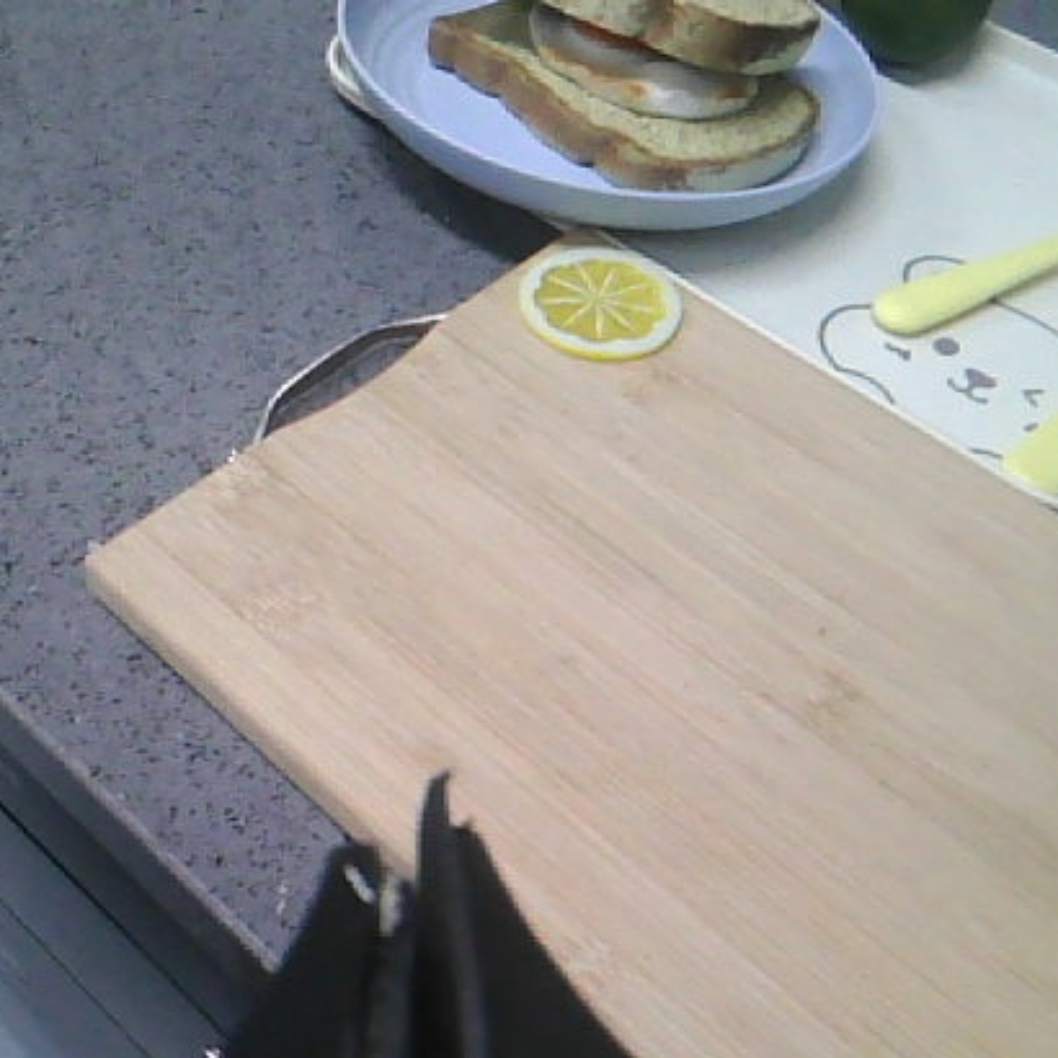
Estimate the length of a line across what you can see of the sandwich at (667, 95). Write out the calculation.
Actual size: about 13.0 cm
Endpoints: (491, 95), (811, 95)
Apparent size = 811 - 491 = 320 px
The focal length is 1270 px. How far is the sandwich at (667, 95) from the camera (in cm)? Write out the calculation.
Distance = focal length * actual size / apparent size = 1270 * 13.0 / 320 = 51.6 cm
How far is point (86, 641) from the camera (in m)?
0.380
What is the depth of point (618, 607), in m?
0.379
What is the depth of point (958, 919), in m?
0.325
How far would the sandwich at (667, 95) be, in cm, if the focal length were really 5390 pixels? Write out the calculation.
Distance = focal length * actual size / apparent size = 5390 * 13.0 / 320 = 219.0 cm
